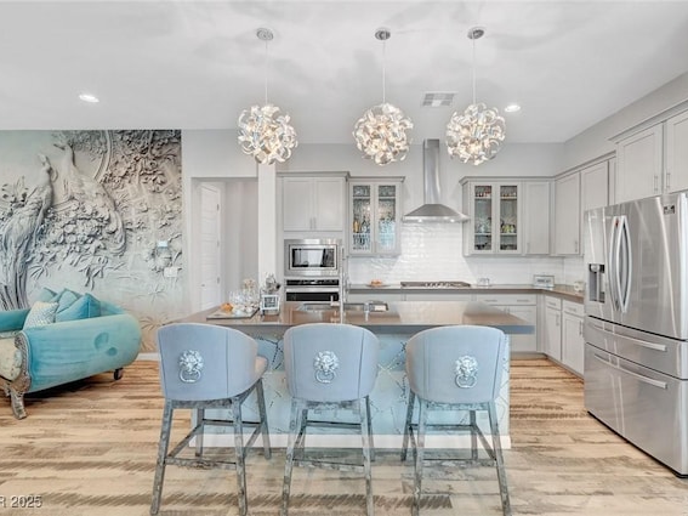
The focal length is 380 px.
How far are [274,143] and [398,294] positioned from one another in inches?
113

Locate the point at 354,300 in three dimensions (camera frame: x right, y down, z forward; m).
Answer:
(0.14, 0.54, 4.83)

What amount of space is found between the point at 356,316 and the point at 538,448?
5.19 ft

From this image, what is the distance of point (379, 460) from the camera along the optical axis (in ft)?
8.05

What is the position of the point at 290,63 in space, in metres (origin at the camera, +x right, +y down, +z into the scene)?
(-0.40, -1.48, 2.95)

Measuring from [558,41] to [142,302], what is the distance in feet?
16.4

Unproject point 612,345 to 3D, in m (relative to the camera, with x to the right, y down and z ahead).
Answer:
(1.98, 0.65, 2.74)

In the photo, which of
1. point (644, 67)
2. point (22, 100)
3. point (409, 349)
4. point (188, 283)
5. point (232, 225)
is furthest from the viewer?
point (232, 225)

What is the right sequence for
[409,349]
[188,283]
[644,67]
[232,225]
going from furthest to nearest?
[232,225] → [188,283] → [644,67] → [409,349]

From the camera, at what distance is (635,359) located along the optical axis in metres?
2.52

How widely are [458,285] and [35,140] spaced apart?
18.0ft

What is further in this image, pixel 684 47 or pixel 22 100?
pixel 22 100

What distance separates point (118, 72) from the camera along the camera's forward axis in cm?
318

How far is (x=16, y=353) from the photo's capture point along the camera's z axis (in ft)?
11.1

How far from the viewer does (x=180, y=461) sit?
197cm

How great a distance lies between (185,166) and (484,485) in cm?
448

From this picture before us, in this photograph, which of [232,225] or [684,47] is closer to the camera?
[684,47]

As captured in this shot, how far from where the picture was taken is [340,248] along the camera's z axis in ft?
15.3

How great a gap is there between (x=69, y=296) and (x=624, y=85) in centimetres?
563

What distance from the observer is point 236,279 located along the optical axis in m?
6.46

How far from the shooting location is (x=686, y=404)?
2.19 meters

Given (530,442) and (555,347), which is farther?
(555,347)

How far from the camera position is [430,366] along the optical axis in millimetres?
1900
